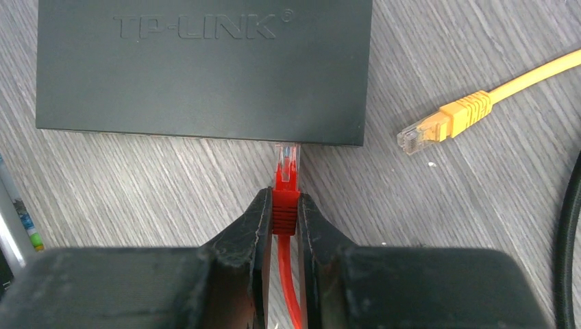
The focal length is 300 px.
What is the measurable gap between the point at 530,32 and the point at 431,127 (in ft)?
0.223

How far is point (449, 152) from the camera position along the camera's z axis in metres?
0.142

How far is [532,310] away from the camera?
0.030 metres

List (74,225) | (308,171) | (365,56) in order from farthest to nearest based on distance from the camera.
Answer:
1. (74,225)
2. (308,171)
3. (365,56)

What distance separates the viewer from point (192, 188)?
0.528 ft

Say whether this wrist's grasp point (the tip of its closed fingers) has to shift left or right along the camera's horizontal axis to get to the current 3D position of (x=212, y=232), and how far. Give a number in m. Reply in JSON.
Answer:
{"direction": "left", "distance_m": 0.040}

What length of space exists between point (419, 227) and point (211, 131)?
110mm

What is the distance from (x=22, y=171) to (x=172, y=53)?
0.128 meters

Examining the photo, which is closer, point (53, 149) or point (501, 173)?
point (501, 173)

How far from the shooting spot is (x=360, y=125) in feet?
0.410

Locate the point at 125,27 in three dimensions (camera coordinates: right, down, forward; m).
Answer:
(-0.076, -0.063, 0.133)

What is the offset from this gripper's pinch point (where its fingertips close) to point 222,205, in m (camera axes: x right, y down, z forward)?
(-0.034, 0.005, 0.009)

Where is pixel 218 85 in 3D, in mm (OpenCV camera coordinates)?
(-33, -36, 132)

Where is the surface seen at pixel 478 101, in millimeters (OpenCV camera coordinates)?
(82, -28, 129)

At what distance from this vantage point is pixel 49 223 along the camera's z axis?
174 mm

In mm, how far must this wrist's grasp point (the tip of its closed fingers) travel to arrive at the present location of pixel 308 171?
18

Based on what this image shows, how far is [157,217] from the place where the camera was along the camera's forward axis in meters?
0.165

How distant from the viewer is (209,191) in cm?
16.0

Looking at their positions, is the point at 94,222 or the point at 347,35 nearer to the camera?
the point at 347,35

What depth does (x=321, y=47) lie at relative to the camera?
125mm

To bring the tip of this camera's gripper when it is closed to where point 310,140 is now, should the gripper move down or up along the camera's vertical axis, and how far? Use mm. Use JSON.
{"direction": "up", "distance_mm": 27}

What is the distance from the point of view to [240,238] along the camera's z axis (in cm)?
8.7

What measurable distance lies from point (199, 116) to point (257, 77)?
3.1 cm

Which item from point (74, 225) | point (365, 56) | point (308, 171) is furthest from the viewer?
point (74, 225)

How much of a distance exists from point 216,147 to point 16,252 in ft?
0.469

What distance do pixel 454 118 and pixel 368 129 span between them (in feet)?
0.125
